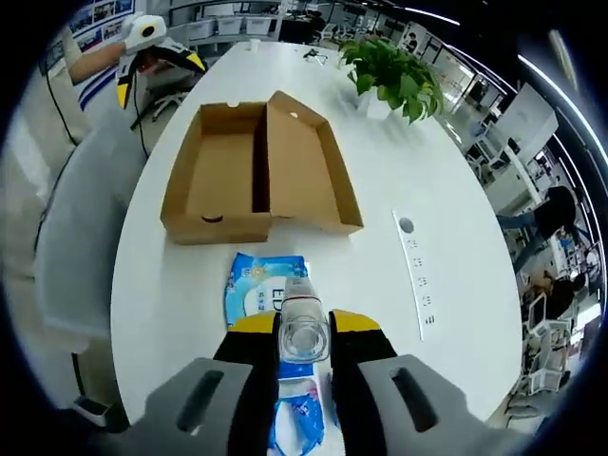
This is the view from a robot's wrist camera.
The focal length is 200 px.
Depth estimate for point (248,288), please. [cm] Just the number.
25.0
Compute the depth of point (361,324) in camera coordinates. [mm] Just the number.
86
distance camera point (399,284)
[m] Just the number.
0.332
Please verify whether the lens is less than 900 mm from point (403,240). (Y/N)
Y
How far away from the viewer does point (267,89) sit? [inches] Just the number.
22.8
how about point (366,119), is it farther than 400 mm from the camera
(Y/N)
Y
